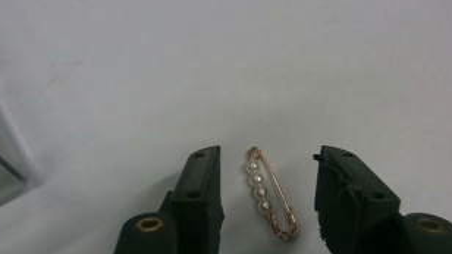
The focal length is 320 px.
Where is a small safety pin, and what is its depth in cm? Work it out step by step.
Pixel: (254, 154)
Opposite edges: (248, 155), (290, 239)
Span in pixels = √((290 − 248)² + (239 − 155)²) = 94 px
Actual span ≈ 3.7 cm
Distance from the camera = focal length × actual span ÷ span in pixels = 320 × 3.7 ÷ 94 = 12.6 cm
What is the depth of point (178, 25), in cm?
15.9
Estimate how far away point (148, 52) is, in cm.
14.9
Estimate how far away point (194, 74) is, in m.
0.15
